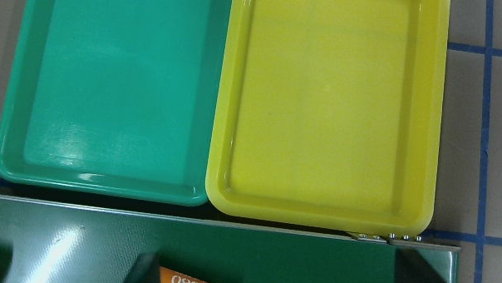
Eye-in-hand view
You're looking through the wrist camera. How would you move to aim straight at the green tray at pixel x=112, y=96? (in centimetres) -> left 17.3 cm, then up 5.1 cm
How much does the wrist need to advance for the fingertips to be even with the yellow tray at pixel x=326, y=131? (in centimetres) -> roughly 31.4 cm
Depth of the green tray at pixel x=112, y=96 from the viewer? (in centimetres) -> roughly 46.4 cm
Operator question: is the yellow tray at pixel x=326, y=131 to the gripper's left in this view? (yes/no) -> no
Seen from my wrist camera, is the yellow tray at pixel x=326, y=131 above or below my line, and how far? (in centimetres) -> up 0.9 cm
